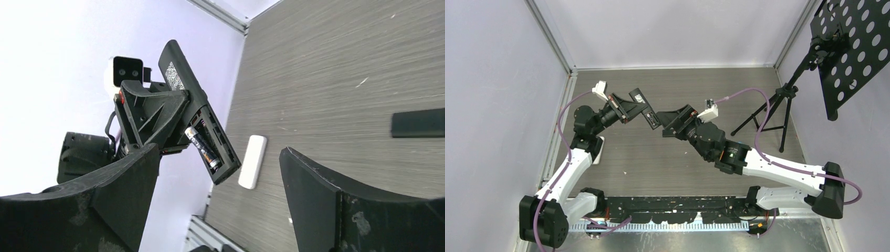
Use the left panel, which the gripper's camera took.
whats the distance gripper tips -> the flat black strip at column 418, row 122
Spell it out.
Three hundred twenty-one millimetres

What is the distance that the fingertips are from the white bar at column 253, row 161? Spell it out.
Four hundred thirty-two millimetres

